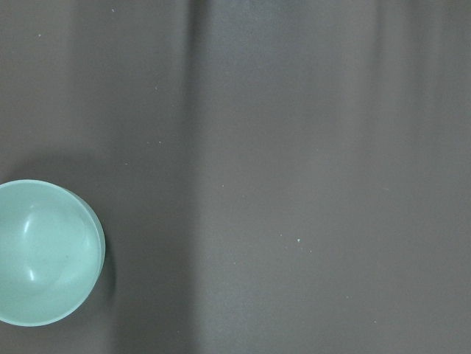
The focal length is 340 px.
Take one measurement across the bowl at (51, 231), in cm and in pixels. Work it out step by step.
Real span ≈ 12.8 cm
Edges: (52, 184), (52, 321)
Apparent span = 321 - 184 = 137 px
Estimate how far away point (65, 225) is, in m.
0.363
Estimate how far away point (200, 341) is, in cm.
36.7
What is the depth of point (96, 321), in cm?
36.8
